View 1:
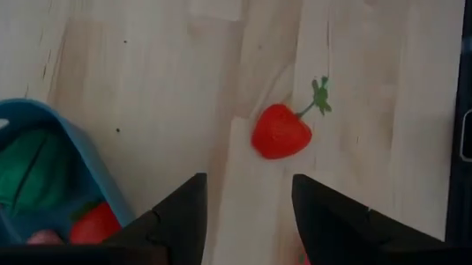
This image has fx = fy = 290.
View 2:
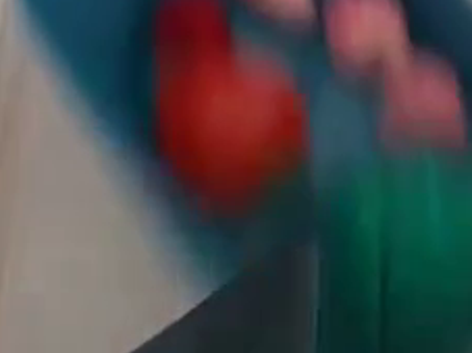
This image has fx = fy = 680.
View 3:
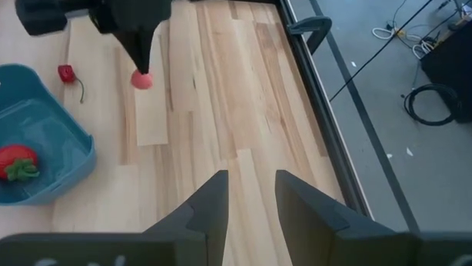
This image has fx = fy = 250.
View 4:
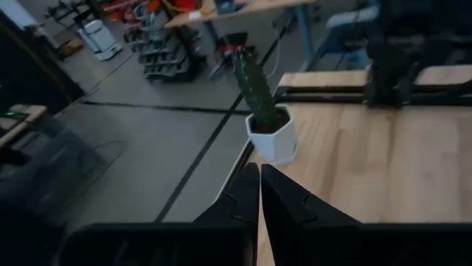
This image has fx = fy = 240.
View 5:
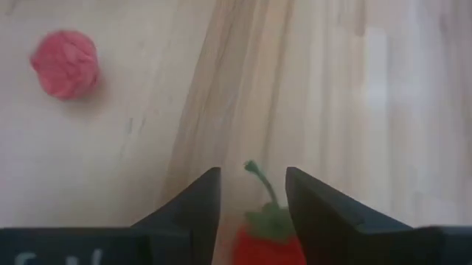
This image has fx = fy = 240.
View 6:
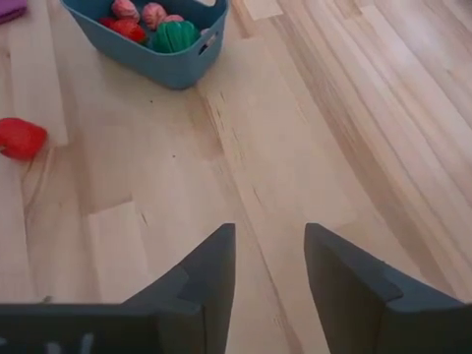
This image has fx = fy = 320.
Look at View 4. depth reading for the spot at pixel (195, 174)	83.1 in.
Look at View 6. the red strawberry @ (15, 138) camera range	11.3 in.
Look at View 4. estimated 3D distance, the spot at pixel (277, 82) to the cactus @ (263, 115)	83.4 in.
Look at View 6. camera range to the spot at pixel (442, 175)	12.2 in.
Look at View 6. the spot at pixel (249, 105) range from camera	13.3 in.
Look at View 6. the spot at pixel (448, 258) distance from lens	10.9 in.
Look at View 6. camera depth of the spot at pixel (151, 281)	10.3 in.
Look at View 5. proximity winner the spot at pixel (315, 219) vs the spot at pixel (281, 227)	The spot at pixel (315, 219).
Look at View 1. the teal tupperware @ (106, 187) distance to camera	6.6 in.
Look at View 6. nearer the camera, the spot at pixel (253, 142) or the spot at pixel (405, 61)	The spot at pixel (253, 142).
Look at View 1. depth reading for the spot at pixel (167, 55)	8.9 in.
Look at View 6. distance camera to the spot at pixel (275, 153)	12.4 in.
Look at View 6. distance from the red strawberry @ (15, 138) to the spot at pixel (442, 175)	15.9 in.
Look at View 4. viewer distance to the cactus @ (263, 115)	24.6 in.
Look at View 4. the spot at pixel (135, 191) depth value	87.1 in.
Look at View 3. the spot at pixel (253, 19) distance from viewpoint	20.1 in.
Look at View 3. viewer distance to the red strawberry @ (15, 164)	10.3 in.
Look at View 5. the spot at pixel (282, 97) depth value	6.0 in.
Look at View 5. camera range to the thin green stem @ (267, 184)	5.4 in.
